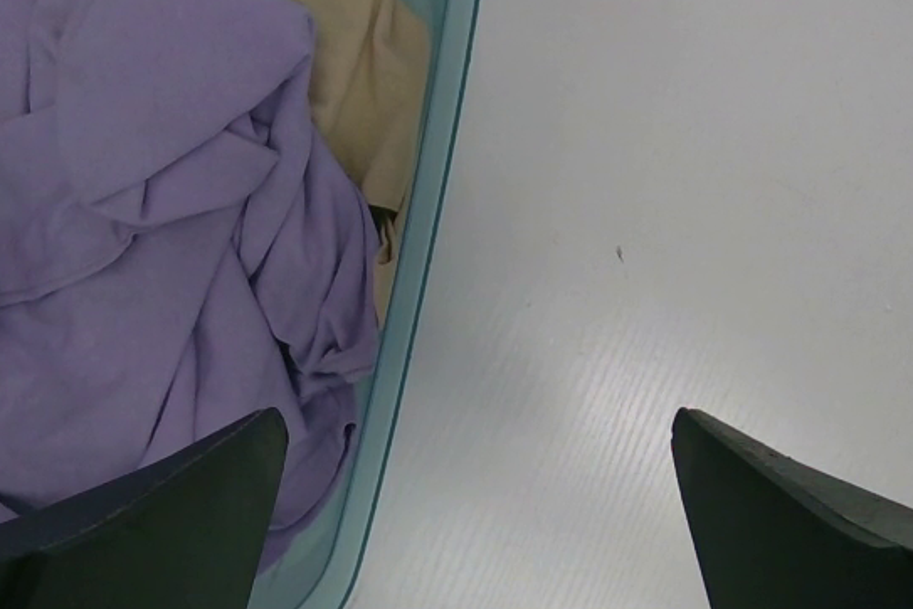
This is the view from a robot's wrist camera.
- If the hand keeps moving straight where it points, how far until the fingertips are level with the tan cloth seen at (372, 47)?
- The tan cloth seen at (372, 47): 201 millimeters.
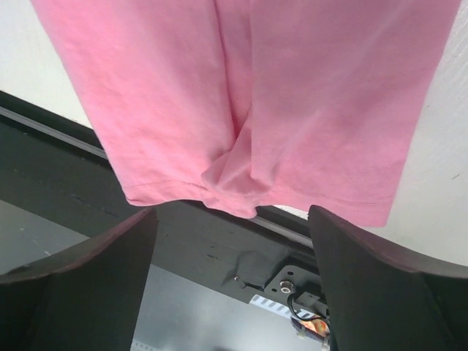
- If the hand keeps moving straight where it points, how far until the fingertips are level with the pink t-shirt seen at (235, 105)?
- The pink t-shirt seen at (235, 105): 70 millimeters.
